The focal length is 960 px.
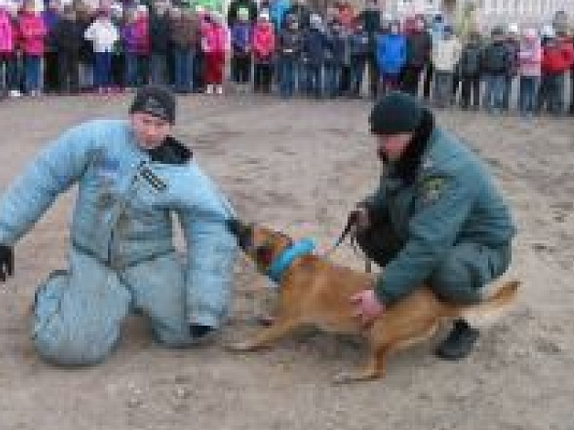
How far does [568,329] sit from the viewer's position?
5.20m

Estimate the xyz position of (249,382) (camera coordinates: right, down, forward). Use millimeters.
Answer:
(-173, 764, 4366)

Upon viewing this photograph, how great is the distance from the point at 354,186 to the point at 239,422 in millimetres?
4598

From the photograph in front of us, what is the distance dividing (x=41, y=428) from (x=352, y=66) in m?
11.6

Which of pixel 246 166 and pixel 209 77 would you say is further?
pixel 209 77

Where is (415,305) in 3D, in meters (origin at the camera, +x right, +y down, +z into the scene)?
(0.58, 0.41, 4.36)

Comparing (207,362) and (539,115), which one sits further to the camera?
(539,115)

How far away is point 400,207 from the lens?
4.59 m

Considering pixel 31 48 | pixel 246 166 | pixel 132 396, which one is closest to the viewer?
pixel 132 396

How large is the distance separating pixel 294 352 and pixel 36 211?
56.4 inches

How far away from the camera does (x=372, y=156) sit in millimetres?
9973

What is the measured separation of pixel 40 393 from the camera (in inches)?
165

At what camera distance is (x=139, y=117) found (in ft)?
14.6

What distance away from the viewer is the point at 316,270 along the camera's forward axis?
15.2 ft

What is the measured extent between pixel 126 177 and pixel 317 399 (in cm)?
135

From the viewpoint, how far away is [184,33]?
46.3 ft

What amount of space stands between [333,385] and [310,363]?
253 millimetres

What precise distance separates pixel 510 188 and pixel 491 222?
4441 mm

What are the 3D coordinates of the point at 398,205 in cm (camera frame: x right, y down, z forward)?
(53, -5, 461)

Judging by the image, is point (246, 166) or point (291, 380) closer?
point (291, 380)

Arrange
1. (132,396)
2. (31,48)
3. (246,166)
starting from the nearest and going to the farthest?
(132,396)
(246,166)
(31,48)

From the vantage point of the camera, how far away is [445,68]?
47.0 feet

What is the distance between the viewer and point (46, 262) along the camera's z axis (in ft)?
19.5
